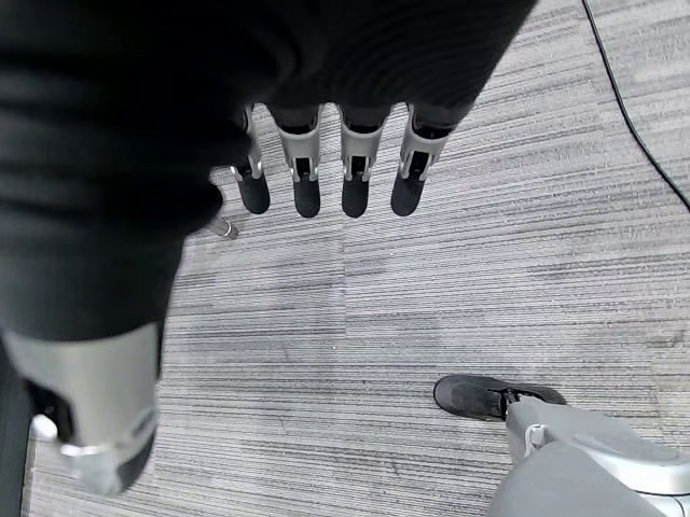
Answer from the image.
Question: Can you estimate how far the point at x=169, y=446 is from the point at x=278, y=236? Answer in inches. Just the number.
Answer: 19.9

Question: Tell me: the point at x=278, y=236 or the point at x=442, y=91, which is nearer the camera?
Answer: point at x=442, y=91

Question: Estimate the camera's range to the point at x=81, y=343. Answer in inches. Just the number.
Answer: 2.6

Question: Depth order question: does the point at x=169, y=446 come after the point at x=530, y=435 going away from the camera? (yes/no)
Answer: Yes

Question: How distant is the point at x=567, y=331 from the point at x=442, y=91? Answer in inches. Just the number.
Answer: 22.6

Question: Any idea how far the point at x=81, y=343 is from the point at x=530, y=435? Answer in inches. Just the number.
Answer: 12.2

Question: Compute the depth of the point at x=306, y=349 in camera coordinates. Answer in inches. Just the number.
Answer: 25.7

